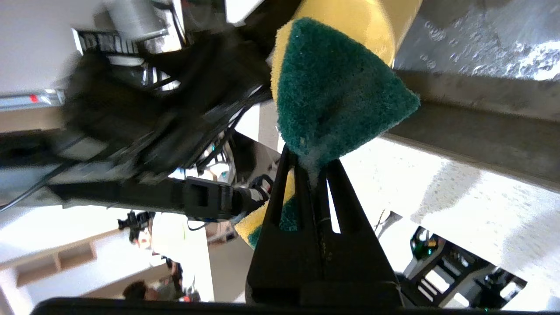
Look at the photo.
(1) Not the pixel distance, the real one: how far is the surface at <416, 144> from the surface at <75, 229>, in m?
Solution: approximately 3.785 metres
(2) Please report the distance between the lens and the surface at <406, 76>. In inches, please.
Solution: approximately 21.3 inches
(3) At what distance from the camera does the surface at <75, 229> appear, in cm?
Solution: approximately 310.1 centimetres
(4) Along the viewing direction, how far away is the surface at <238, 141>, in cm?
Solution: approximately 252.0 centimetres
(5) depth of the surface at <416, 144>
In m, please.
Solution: approximately 0.343 metres
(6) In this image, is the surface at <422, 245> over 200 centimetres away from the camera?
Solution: no
